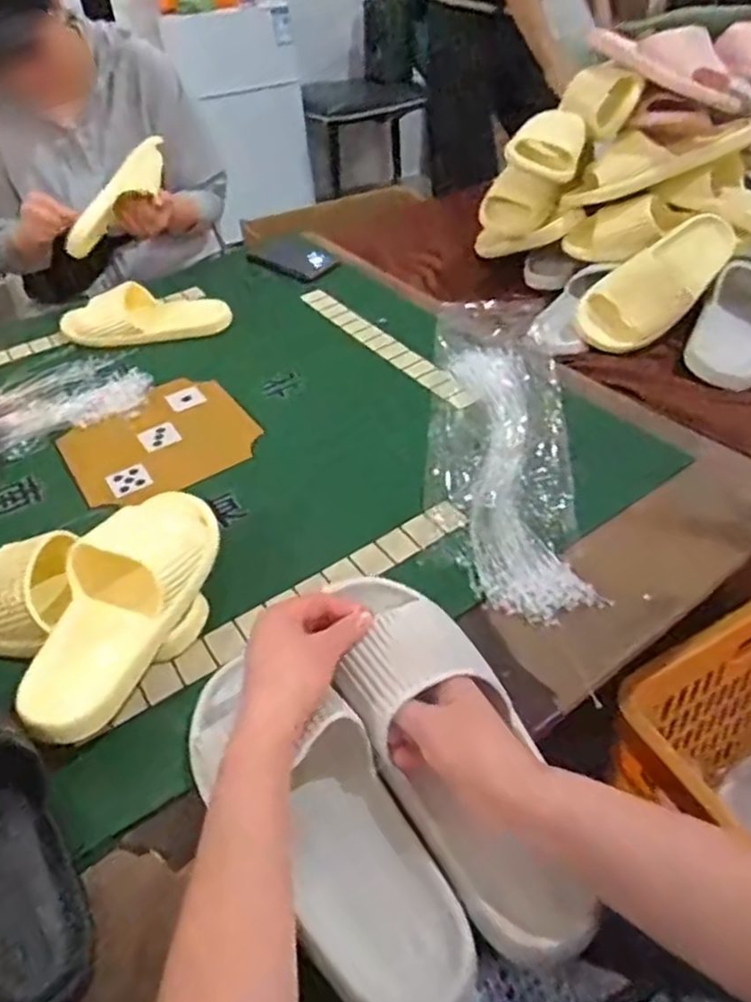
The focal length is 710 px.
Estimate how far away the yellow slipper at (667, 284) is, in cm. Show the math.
Opposite edges: (585, 343), (734, 231)
Real size across the line of sight ~ 24.9 cm
Size in the image = sqrt((734 - 585)**2 + (343 - 231)**2) = 186 px
Distance from the camera = focal length * real size / size in the image = 710 * 24.9 / 186 = 95.0 cm
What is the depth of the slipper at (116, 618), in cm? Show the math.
Opposite edges: (171, 492), (77, 745)
Real size across the line of sight ~ 23.3 cm
Size in the image = sqrt((171 - 77)**2 + (745 - 492)**2) = 270 px
Distance from the camera = focal length * real size / size in the image = 710 * 23.3 / 270 = 61.3 cm
